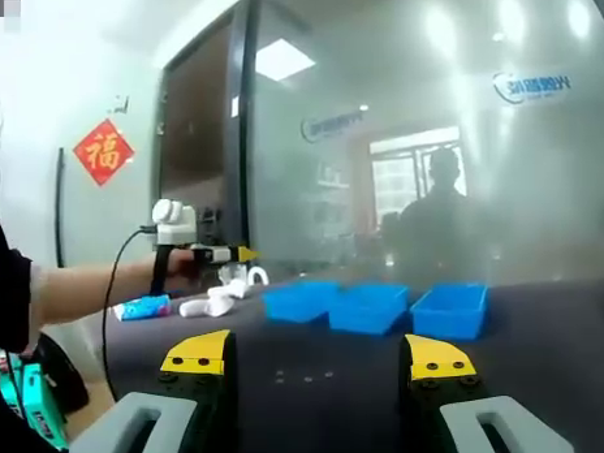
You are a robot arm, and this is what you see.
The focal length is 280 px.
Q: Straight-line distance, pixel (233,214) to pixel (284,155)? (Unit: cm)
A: 31.7 cm
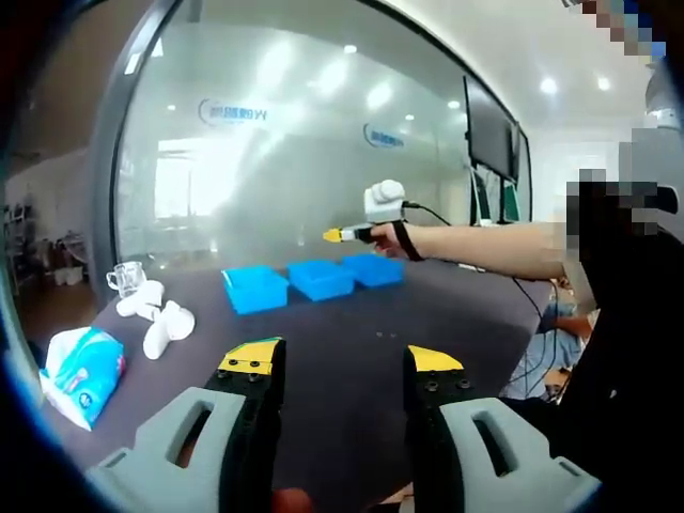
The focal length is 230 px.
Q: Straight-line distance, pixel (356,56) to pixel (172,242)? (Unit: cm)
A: 105.8 cm
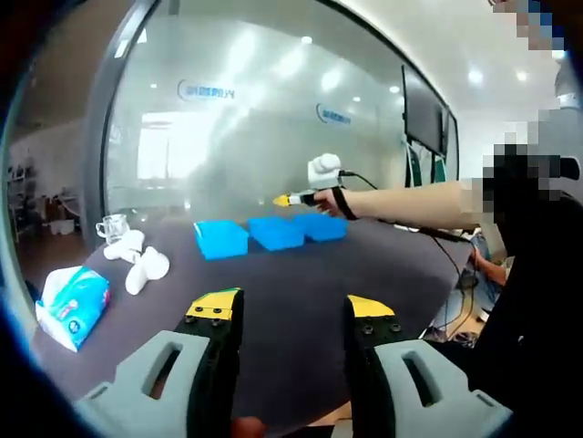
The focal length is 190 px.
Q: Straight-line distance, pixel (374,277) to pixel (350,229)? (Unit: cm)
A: 44.0 cm
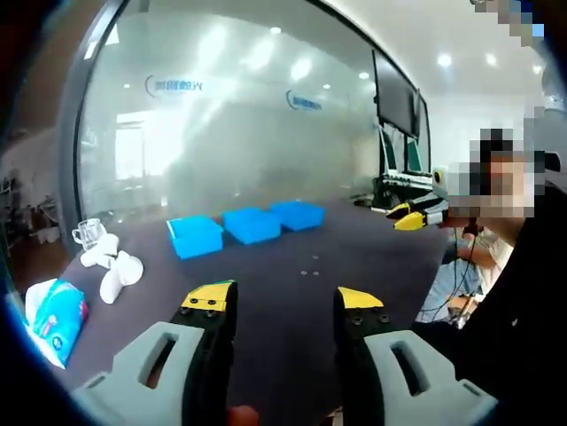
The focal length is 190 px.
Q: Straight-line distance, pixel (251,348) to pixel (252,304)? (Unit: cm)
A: 8.4 cm
